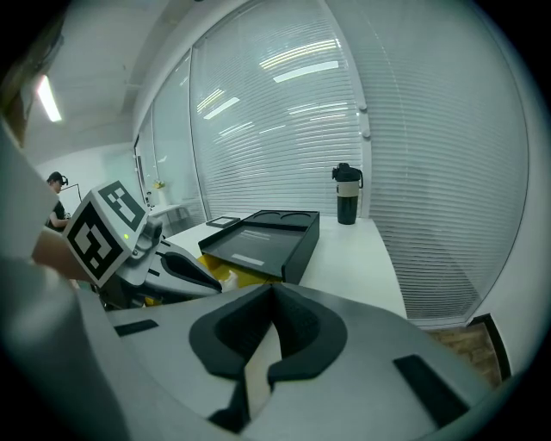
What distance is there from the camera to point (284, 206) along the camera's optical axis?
0.640 meters

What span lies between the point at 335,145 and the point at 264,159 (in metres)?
0.329

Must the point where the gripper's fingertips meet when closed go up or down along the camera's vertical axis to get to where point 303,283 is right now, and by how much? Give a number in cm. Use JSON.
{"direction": "down", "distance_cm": 6.9}

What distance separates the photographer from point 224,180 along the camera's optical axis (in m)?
0.782

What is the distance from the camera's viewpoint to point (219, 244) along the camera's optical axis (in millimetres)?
278

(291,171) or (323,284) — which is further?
(291,171)

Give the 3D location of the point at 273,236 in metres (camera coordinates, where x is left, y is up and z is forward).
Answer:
(0.005, -0.041, 0.283)

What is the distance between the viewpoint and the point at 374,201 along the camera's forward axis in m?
0.441

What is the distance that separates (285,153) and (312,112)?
21.0cm

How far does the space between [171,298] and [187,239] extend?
1.442ft

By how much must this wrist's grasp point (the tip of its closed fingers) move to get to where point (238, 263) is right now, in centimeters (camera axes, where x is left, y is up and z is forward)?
(5.5, -2.2, 9.9)

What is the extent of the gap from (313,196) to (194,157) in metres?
0.915

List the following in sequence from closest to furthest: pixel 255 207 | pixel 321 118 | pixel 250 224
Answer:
pixel 250 224 → pixel 321 118 → pixel 255 207

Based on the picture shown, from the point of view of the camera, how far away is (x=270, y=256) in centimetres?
21.4

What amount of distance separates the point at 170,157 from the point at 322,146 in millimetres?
1442

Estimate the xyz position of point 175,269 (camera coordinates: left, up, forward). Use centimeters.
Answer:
(14.6, -7.5, 15.4)

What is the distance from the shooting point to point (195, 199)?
1.014 m

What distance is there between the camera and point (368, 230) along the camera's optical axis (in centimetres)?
36.7

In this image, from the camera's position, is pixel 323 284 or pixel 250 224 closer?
pixel 323 284

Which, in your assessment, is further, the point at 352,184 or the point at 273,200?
the point at 273,200

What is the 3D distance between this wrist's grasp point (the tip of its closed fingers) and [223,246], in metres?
0.191

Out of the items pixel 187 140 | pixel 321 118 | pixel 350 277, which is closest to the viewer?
pixel 350 277

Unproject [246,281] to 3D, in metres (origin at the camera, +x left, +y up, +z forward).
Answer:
(0.056, -0.124, 0.235)

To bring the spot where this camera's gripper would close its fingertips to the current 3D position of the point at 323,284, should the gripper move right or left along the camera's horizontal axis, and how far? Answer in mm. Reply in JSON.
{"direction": "right", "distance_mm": 93}

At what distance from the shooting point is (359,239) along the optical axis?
1.089 ft

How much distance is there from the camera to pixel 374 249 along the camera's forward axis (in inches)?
10.84

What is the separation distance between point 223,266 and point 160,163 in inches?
69.76
